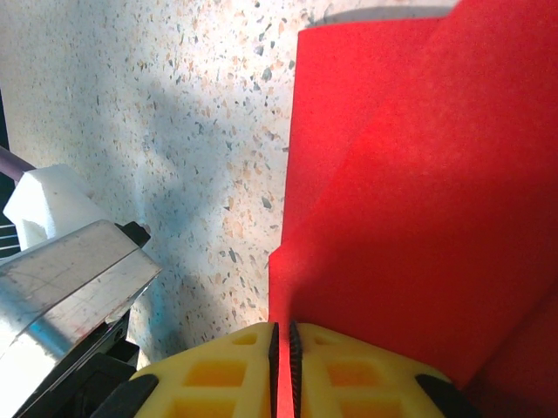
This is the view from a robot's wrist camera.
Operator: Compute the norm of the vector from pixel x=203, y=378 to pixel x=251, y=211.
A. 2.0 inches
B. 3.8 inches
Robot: A
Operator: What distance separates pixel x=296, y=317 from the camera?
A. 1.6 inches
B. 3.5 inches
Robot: B
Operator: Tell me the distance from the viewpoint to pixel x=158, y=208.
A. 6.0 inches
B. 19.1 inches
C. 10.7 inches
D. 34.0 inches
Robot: A
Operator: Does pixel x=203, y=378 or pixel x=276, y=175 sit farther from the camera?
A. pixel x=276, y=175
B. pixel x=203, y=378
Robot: A
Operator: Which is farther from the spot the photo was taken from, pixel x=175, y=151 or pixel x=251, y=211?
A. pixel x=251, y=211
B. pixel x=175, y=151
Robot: B
